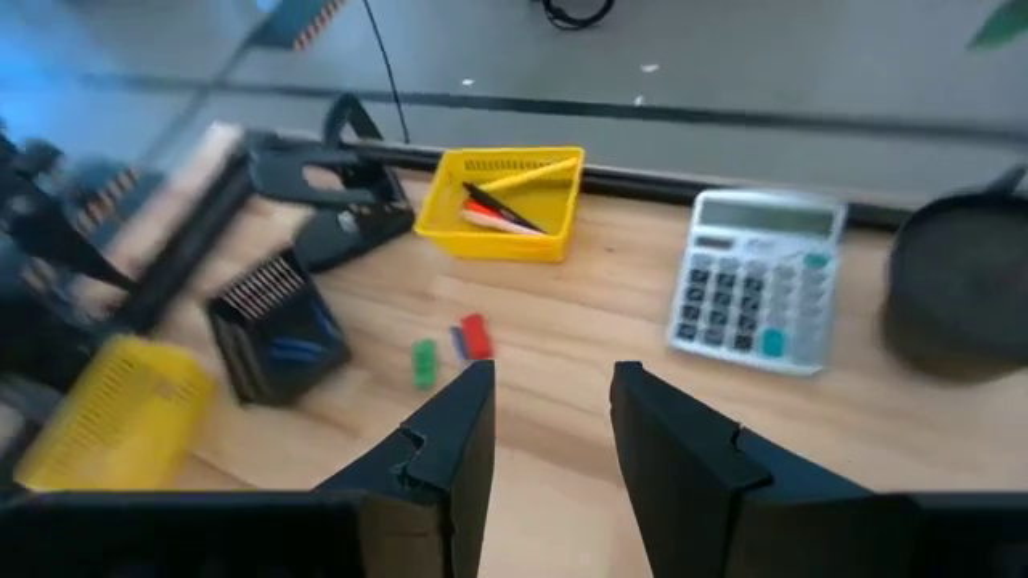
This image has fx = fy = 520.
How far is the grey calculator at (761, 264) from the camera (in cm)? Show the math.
Physical span ≈ 15.1 cm
Endpoints: (742, 363), (777, 191)
Span in the image = √((777 − 742)² + (363 − 191)²) = 176 px
Depth = focal length × physical span / span in the image = 520 × 15.1 / 176 = 44.6 cm
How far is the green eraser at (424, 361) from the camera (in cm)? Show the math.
Physical span ≈ 4.9 cm
Endpoints: (424, 339), (424, 389)
Span in the image = 389 − 339 = 50 px
Depth = focal length × physical span / span in the image = 520 × 4.9 / 50 = 51.0 cm
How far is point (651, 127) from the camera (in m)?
1.70
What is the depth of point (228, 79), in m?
2.67
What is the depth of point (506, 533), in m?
0.40
